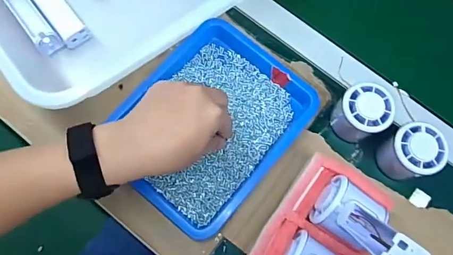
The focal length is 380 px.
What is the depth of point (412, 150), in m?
0.41
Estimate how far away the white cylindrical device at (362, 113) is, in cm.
44.3
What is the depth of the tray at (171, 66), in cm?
44.9
